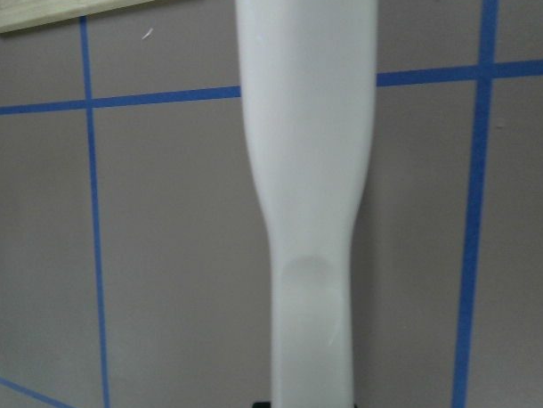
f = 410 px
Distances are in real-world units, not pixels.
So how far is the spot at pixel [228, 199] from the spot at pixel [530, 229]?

That's roughly 9.7 in.

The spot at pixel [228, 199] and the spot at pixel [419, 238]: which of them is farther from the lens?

The farther one is the spot at pixel [228, 199].

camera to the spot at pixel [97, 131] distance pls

Somewhere near 18.2 in.

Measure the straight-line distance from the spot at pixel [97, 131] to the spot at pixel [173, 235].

It comes to 5.9 in.

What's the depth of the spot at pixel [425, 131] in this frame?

12.1 in, roughly.

